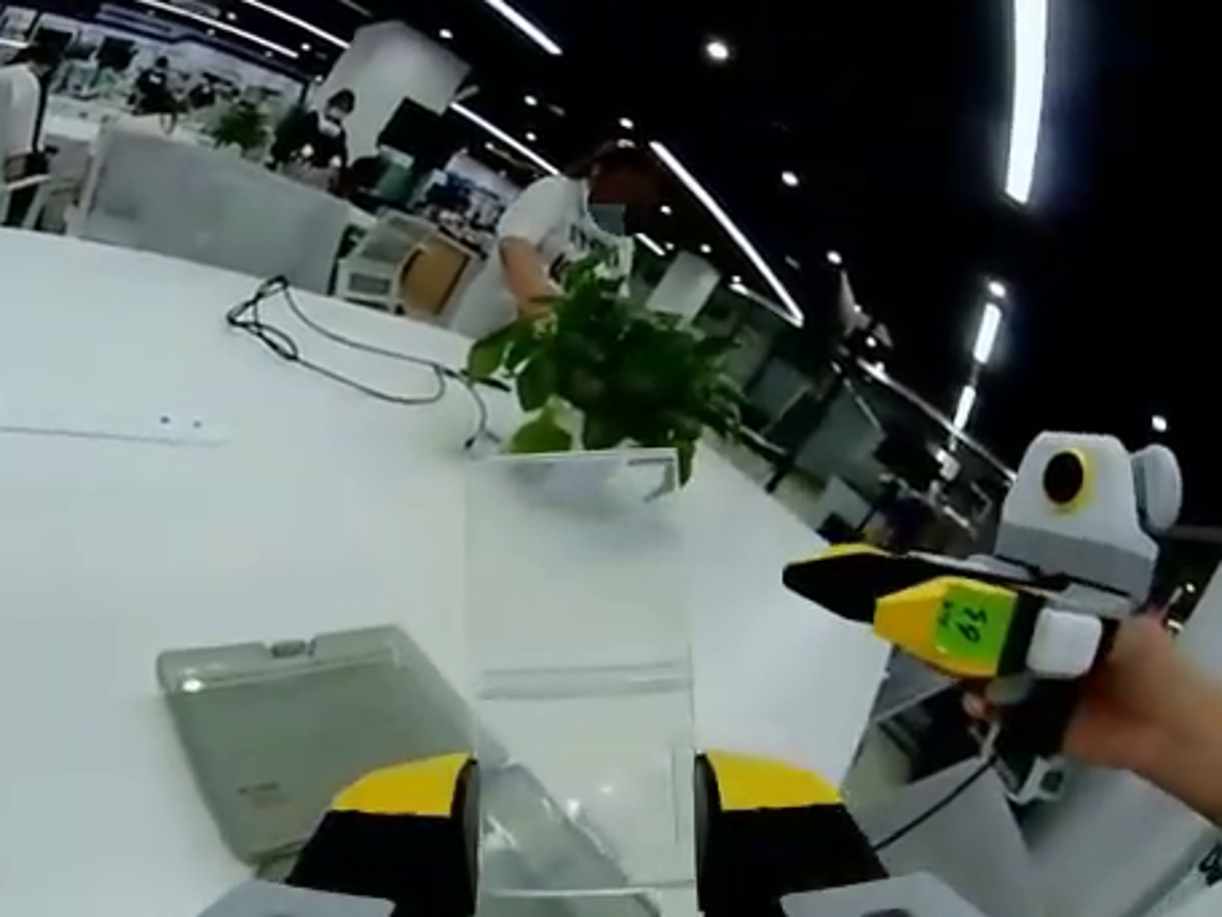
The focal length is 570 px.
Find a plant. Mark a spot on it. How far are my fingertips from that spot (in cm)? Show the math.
Where the fingertips would meet: pixel (596, 774), depth ~ 11.6 cm
Plant: pixel (641, 379), depth ~ 63.6 cm
Forward = object depth - fingertip depth = 63.6 - 11.6 = 52.0 cm
Right of the fingertips ~ 6.7 cm
Down from the fingertips ~ -20.9 cm
Total distance = sqrt(forward**2 + right**2 + down**2) = sqrt(52.0**2 + 6.7**2 + (-20.9)**2) = 56.4 cm
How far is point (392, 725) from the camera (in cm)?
28.4
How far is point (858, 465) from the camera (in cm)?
494.8
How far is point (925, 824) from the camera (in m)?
0.351
